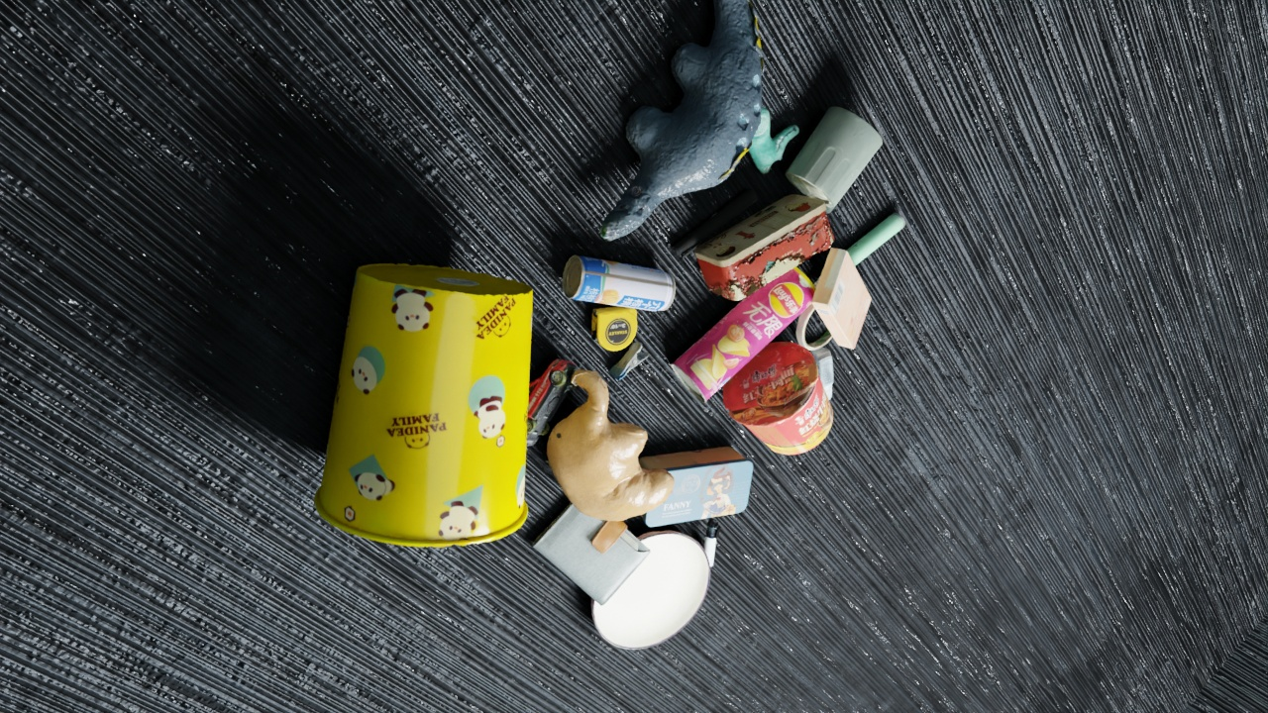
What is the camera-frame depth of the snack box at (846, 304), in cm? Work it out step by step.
Edges: (833, 248), (853, 348)
Physical size parallel to the image plane ≈ 14.2 cm
Size in the image = √((853 - 833)² + (348 - 248)²) = 102 px
Focal length ≈ 910 px
Distance = focal length · physical size / size in the image = 910 · 14.2 / 102 = 126.7 cm
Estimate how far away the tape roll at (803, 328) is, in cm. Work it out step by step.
Edges: (801, 314), (823, 347)
Physical size parallel to the image plane ≈ 5.7 cm
Size in the image = √((823 - 801)² + (347 - 314)²) = 40 px
Distance = focal length · physical size / size in the image = 910 · 5.7 / 40 = 129.7 cm
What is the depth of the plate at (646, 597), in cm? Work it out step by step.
Edges: (694, 538), (615, 647)
Physical size parallel to the image plane ≈ 19.4 cm
Size in the image = √((694 - 615)² + (647 - 538)²) = 135 px
Distance = focal length · physical size / size in the image = 910 · 19.4 / 135 = 130.8 cm
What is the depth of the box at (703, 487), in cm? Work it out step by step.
Edges: (644, 515), (748, 501)
Physical size parallel to the image plane ≈ 14.7 cm
Size in the image = √((748 - 644)² + (515 - 501)²) = 105 px
Distance = focal length · physical size / size in the image = 910 · 14.7 / 105 = 127.4 cm
